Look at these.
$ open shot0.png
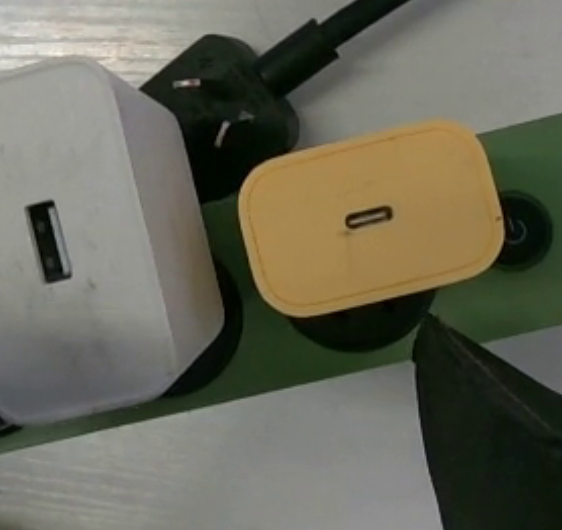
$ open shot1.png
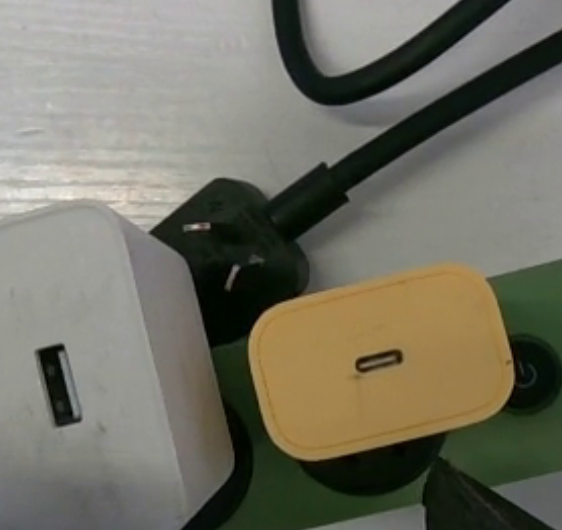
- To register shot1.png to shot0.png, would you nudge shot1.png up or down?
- Up
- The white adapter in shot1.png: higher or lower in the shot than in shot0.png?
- Lower
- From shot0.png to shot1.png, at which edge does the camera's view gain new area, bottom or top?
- Top
